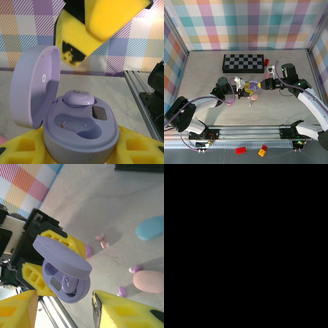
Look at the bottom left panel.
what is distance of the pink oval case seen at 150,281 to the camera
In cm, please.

~25.1 centimetres

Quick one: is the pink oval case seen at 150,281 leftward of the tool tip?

No

